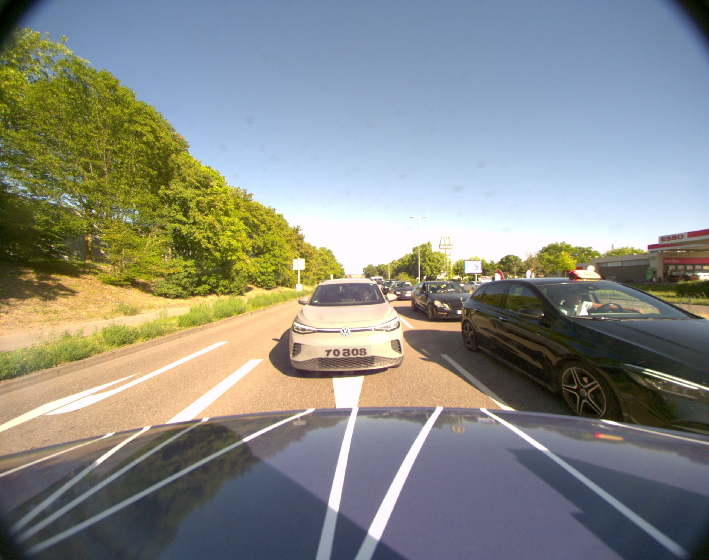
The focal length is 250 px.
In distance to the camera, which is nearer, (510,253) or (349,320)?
(349,320)

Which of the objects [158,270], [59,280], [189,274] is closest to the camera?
[59,280]

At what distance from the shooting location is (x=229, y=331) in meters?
9.14

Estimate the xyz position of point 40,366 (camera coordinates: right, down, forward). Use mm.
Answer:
(-5531, 1466, 4361)

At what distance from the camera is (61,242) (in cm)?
1105

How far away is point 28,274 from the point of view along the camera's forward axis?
34.9ft

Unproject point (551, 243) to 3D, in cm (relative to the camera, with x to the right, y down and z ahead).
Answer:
(5336, -1082, 6805)

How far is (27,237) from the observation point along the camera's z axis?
984 centimetres

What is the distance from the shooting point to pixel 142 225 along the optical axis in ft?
56.2

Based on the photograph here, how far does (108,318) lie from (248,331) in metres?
6.07

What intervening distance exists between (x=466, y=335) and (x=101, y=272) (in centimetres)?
1901

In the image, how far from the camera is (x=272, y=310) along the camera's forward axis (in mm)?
15675

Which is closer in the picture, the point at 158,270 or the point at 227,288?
the point at 158,270

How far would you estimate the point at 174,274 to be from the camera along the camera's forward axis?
14838 millimetres

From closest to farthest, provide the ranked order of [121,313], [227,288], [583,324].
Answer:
[583,324] → [121,313] → [227,288]

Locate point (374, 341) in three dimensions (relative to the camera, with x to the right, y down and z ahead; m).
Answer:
(0.28, 0.87, 3.69)

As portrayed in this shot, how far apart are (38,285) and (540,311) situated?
1748 cm

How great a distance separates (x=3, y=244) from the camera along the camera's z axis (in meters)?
9.99

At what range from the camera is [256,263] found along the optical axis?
23219 millimetres

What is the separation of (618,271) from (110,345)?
5864 centimetres

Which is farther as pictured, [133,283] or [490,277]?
[490,277]

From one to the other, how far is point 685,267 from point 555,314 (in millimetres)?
52682

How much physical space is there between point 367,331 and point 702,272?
58305mm
